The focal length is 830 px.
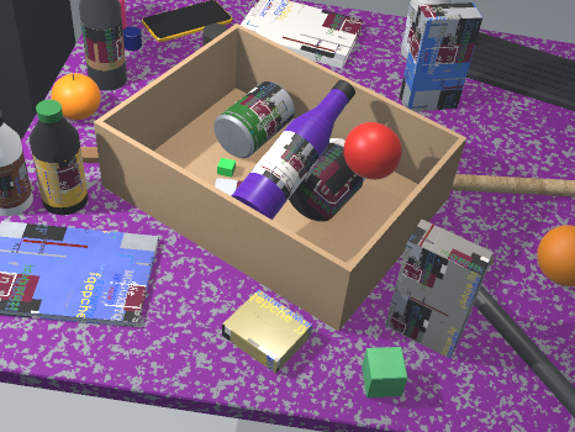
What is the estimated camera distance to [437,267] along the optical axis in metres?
0.927

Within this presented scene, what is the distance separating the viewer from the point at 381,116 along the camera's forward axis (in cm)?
118.5

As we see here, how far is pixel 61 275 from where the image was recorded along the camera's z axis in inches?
41.59

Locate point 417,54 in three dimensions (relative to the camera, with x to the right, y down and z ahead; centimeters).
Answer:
(20.0, -24.8, 125.8)

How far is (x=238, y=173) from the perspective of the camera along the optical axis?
3.975ft

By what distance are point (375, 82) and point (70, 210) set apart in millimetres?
552

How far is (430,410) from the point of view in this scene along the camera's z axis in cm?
97.1

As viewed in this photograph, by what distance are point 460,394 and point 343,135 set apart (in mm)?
449

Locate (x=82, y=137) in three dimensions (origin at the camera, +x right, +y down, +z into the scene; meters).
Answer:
(-0.304, -0.116, 1.244)

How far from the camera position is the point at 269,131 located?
1214mm

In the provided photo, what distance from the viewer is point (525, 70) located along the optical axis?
141.0 cm

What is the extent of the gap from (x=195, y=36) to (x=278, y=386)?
2.296ft

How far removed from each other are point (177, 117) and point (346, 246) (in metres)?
0.327

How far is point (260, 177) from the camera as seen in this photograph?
103.9cm

